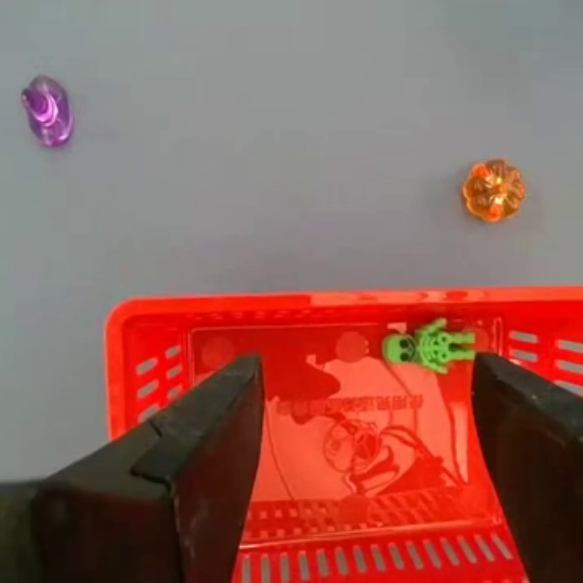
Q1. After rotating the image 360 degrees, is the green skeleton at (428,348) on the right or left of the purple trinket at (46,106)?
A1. right

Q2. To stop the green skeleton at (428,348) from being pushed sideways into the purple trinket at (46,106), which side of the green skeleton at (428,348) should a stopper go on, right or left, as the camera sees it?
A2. left

